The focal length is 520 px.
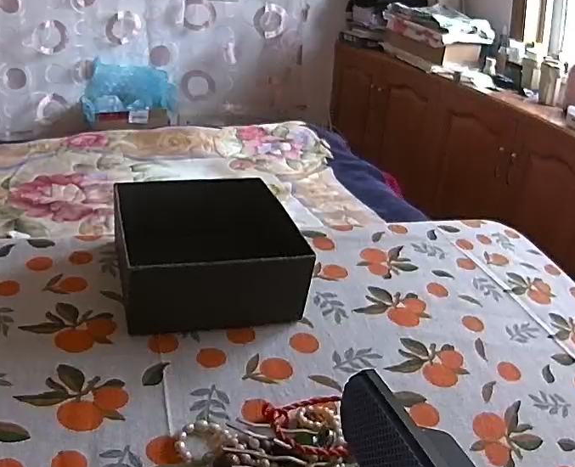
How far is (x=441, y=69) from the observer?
1823 millimetres

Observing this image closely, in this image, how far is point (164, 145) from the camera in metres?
1.442

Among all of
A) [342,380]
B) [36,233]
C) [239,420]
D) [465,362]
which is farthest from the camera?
[36,233]

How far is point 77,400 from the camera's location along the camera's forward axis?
0.278 m

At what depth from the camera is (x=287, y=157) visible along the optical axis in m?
1.505

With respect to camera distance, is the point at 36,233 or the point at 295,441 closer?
the point at 295,441

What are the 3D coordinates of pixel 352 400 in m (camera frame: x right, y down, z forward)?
(0.016, 0.037, 0.115)

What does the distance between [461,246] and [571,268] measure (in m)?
1.076

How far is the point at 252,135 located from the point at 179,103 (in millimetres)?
734

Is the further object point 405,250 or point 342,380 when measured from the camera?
point 405,250

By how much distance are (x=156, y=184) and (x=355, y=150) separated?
2.020 metres

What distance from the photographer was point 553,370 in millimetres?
372

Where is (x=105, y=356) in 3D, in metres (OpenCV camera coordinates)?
(-0.115, 0.080, 0.316)

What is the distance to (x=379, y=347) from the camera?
369 mm

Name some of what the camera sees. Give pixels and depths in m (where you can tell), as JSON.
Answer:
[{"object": "red cord bracelet", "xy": [303, 419]}, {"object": "orange-print cloth", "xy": [47, 419], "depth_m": 0.261}, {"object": "floral quilt", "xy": [98, 172], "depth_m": 1.272}, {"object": "open black box", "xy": [213, 253]}]

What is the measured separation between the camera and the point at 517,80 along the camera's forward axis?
5.914 ft

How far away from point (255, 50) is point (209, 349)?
80.52 inches

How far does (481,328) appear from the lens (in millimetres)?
406
